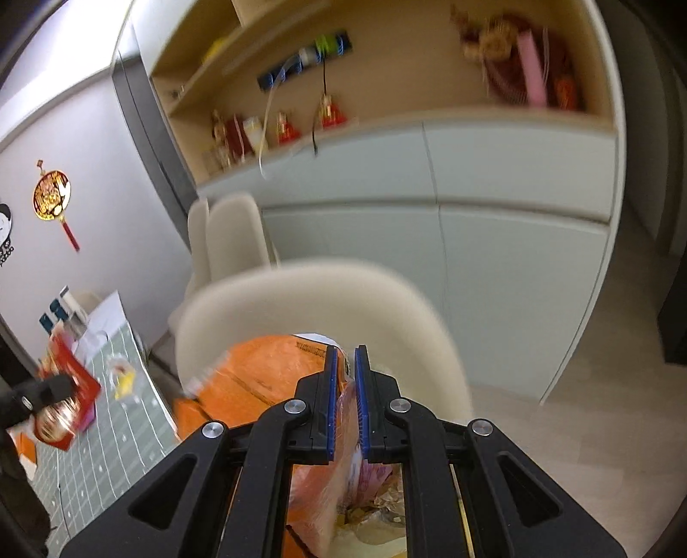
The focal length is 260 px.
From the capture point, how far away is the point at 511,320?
0.640 m

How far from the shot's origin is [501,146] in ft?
1.286

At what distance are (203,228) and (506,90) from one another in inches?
52.10

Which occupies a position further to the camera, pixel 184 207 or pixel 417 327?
pixel 184 207

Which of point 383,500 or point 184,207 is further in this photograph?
point 184,207

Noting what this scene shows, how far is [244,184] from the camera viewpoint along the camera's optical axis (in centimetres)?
93.9

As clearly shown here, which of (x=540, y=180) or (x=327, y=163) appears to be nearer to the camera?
(x=540, y=180)

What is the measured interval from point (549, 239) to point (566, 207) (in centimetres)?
8.7

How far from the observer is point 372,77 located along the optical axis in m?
0.665

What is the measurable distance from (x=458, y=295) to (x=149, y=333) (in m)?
2.349

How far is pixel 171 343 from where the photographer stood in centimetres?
190.9

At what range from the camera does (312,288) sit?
266 mm

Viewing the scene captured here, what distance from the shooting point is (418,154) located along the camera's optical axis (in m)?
0.514

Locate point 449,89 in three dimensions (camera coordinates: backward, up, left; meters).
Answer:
(-0.572, 0.584, -0.306)

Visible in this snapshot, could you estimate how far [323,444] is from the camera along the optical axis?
2.51 inches

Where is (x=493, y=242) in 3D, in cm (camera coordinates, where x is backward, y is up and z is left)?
(-53.7, 10.6, -34.2)

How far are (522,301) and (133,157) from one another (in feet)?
8.347

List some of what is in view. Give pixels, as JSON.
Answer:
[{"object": "red wrapper", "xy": [64, 399]}, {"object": "orange snack bag", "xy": [262, 378]}]
